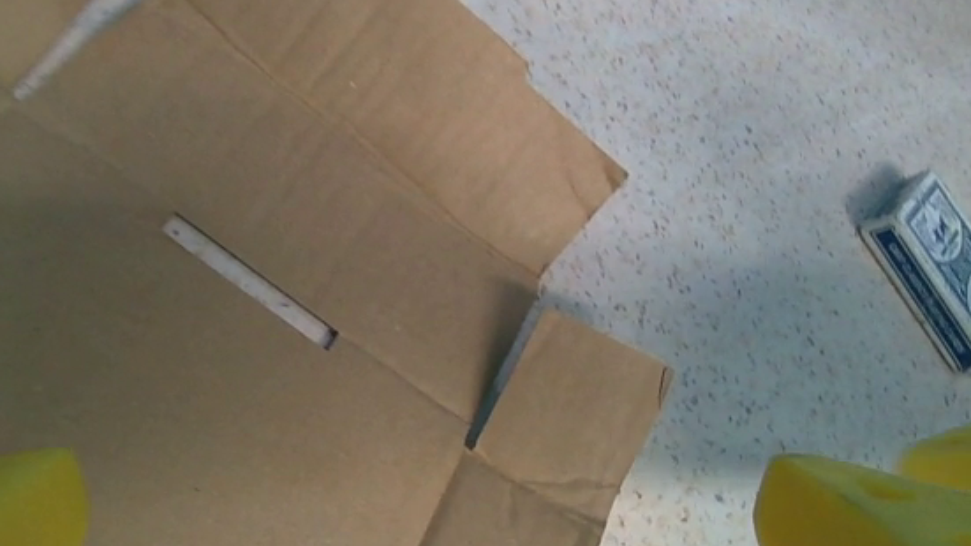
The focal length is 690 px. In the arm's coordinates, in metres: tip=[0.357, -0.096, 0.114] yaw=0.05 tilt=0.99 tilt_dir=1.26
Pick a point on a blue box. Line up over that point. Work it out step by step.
Blue box: at (924, 263)
Spot straight below the gripper: (236, 511)
Offset right in the picture ≈ 0.320 m
Offset up in the picture ≈ 0.120 m
Picture right, in the arm's axes = (cos(yaw), sin(yaw)) = (cos(0.05), sin(0.05)) = (0.999, 0.050)
Picture up, in the arm's axes = (-sin(yaw), cos(yaw)) = (-0.050, 0.999)
Move = offset right · picture right + offset up · picture up = 0.320 · (0.999, 0.050) + 0.120 · (-0.050, 0.999) = (0.314, 0.136) m
Target = tip + move = (0.357, -0.096) + (0.314, 0.136) = (0.671, 0.040) m
Length of the move = √(0.314² + 0.136²) = 0.342 m
Lined up already (within 0.02 m)? 0.342 ≥ 0.02, so no
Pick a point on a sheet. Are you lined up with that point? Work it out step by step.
Sheet: at (198, 395)
Spot straight below the gripper: (236, 511)
Offset right in the picture ≈ -0.014 m
Offset up in the picture ≈ 0.029 m
Picture right, in the arm's axes = (cos(yaw), sin(yaw)) = (cos(0.05), sin(0.05)) = (0.999, 0.050)
Picture up, in the arm's axes = (-sin(yaw), cos(yaw)) = (-0.050, 0.999)
Move = offset right · picture right + offset up · picture up = -0.014 · (0.999, 0.050) + 0.029 · (-0.050, 0.999) = (-0.015, 0.028) m
Target = tip + move = (0.357, -0.096) + (-0.015, 0.028) = (0.342, -0.068) m
Length of the move = √((-0.015)² + 0.028²) = 0.032 m
Lined up (within 0.02 m)? 0.032 ≥ 0.02, so no
